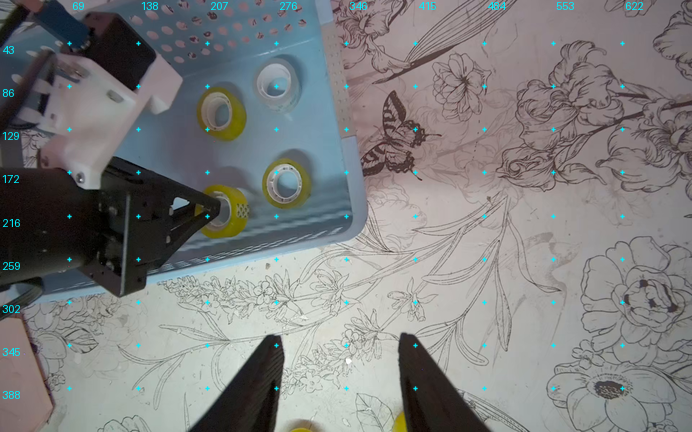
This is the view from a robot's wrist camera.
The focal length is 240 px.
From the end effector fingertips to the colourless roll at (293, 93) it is 9 in.
